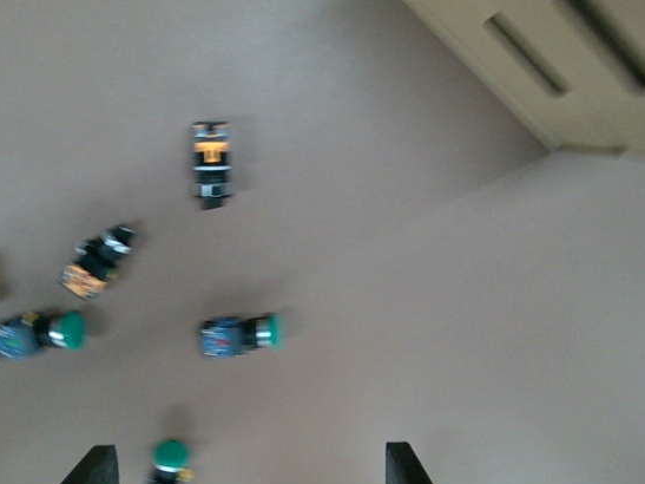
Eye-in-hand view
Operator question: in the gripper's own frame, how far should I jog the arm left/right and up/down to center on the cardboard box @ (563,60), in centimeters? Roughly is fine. 21 centimeters to the right; 20 centimeters up
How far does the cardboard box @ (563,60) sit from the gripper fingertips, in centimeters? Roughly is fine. 34 centimeters
